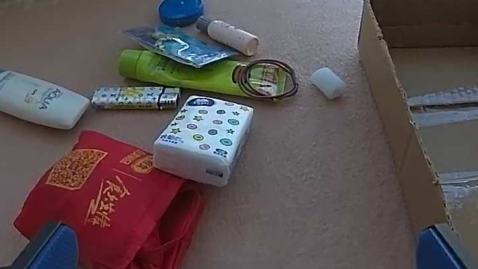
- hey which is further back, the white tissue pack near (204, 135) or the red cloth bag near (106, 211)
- The white tissue pack
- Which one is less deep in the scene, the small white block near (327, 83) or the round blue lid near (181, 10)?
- The small white block
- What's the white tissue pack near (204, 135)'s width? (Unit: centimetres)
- 5.6 centimetres
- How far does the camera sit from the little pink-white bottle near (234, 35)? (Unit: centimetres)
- 39.3 centimetres
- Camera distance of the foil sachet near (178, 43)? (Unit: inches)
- 15.2 inches
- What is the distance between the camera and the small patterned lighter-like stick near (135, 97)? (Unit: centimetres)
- 35.6 centimetres
